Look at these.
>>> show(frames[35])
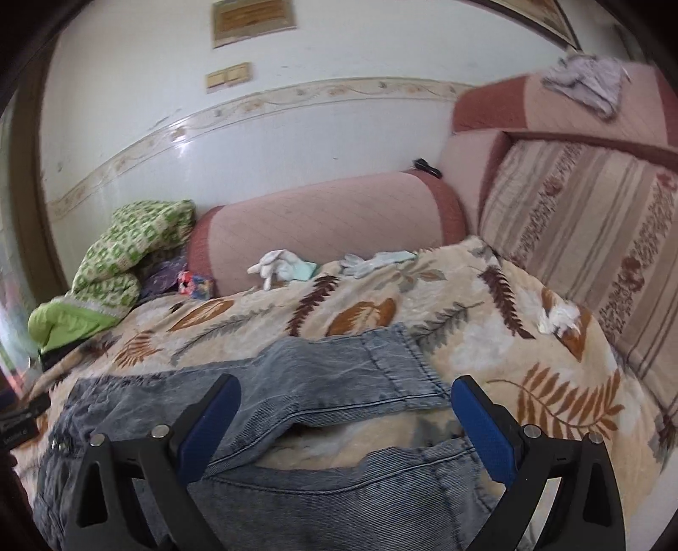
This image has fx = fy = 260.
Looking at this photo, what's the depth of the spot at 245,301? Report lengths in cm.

Maybe 57 cm.

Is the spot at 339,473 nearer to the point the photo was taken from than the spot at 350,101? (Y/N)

Y

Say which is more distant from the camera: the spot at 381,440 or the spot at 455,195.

The spot at 455,195 lies farther out.

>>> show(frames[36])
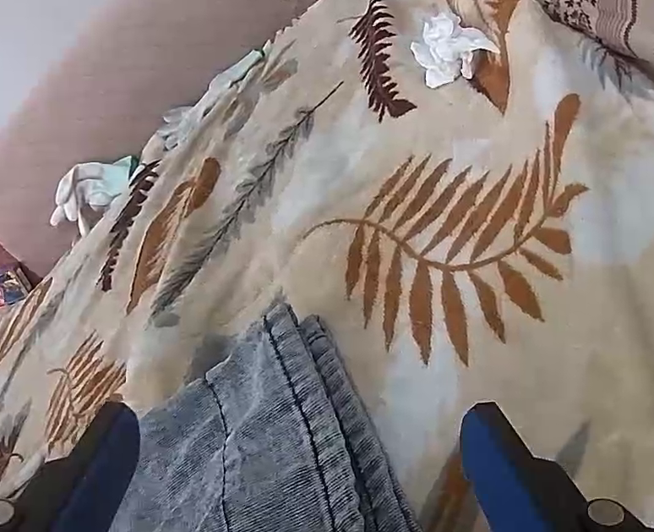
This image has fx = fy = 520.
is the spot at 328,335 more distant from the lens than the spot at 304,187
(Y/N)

N

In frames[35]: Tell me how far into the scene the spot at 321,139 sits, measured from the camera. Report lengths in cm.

Somewhere near 78 cm.

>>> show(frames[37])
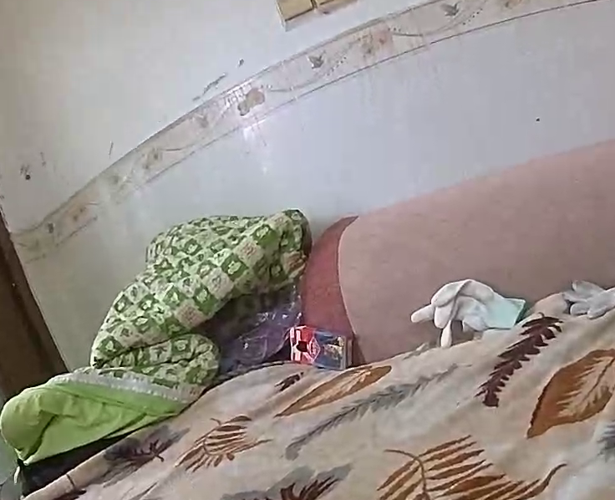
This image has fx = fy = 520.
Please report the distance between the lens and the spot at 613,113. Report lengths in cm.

88 cm or so.

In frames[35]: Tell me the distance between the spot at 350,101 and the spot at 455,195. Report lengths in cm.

They're about 50 cm apart.

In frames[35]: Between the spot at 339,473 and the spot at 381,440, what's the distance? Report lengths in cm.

It comes to 5 cm.

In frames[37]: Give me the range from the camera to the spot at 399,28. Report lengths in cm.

It's roughly 101 cm from the lens.

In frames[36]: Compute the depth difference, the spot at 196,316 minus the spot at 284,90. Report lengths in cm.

Looks like -18 cm.

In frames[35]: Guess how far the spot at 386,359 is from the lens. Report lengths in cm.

About 32 cm from the camera.

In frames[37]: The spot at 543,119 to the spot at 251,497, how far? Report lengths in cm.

The distance is about 87 cm.

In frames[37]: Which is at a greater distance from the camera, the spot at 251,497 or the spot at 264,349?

The spot at 264,349 is farther.

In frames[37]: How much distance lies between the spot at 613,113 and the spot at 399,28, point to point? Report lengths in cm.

Straight line: 46 cm.

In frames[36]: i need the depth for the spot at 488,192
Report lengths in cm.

Roughly 26 cm from the viewpoint.

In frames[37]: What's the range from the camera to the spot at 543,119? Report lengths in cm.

The camera is 94 cm from the spot at 543,119.

